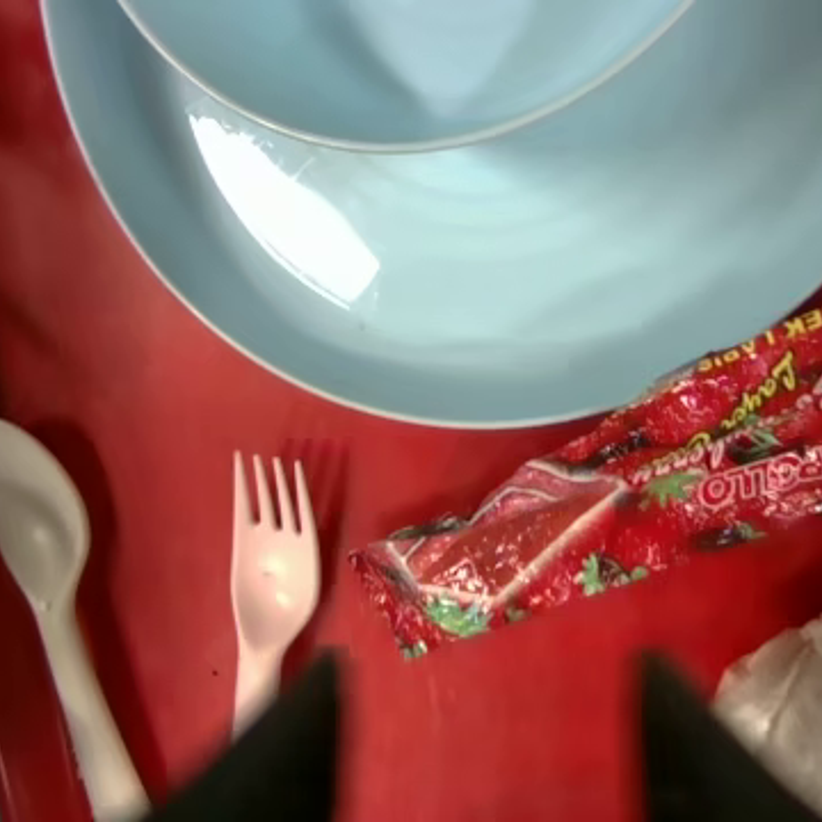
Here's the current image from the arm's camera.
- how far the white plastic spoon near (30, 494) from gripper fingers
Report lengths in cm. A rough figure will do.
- approximately 16 centimeters
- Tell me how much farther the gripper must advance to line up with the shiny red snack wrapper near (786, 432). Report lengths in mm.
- approximately 68 millimeters
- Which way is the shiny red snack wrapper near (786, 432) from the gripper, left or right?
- right
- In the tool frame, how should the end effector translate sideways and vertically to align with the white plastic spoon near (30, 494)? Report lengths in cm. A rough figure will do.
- left: 13 centimeters; down: 3 centimeters
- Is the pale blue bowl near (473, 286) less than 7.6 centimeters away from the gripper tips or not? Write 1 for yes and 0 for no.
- 0
